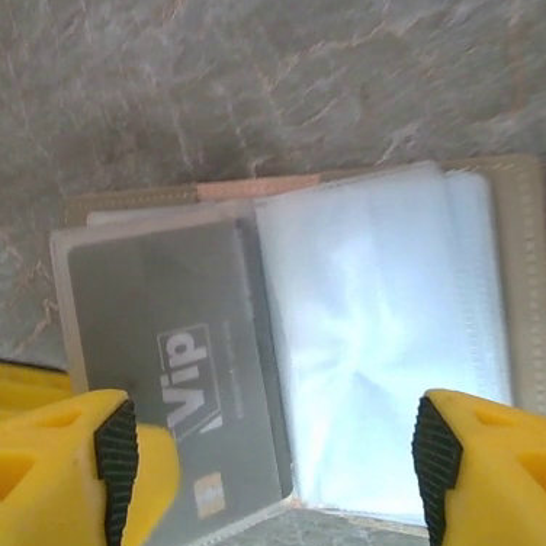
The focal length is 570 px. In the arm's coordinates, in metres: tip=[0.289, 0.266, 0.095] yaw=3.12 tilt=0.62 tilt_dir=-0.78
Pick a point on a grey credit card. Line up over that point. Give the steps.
Grey credit card: pixel (173, 359)
Where the gripper would land: (389, 323)
Offset right in the picture ≈ -0.049 m
Offset up in the picture ≈ -0.009 m
Picture right, in the arm's axes = (cos(yaw), sin(yaw)) = (cos(3.12), sin(3.12)) = (-1.000, 0.022)
Picture up, in the arm's axes = (-sin(yaw), cos(yaw)) = (-0.022, -1.000)
Move = offset right · picture right + offset up · picture up = -0.049 · (-1.000, 0.022) + (-0.009) · (-0.022, -1.000) = (0.049, 0.008) m
Target = tip + move = (0.289, 0.266) + (0.049, 0.008) = (0.338, 0.274) m
Distance to move = √(0.049² + 0.008²) = 0.050 m
Already lined up (within 0.02 m)? 0.050 ≥ 0.02, so no
